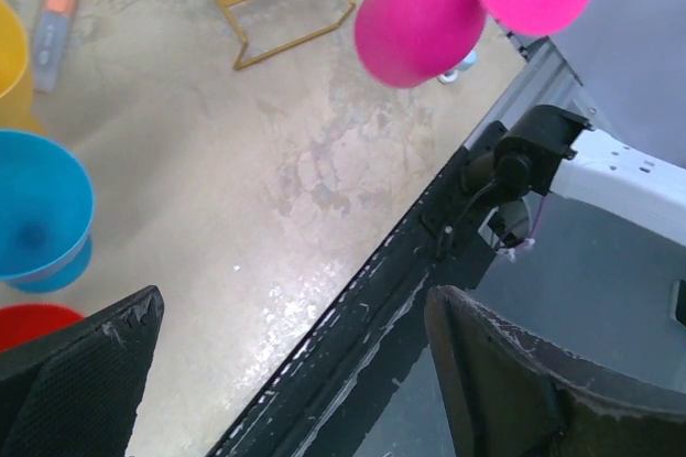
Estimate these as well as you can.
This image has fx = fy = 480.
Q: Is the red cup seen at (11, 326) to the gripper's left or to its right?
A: Pretty sure it's left.
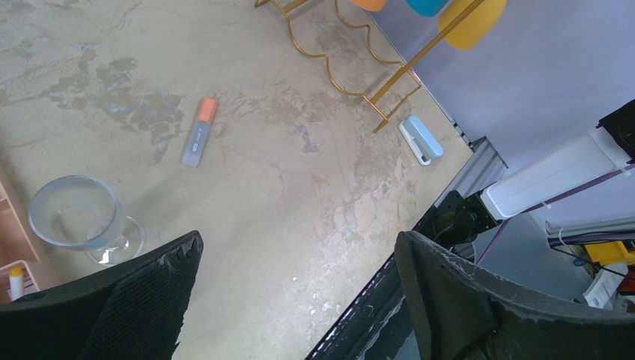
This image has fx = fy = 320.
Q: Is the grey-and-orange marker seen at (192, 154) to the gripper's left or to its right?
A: Pretty sure it's left.
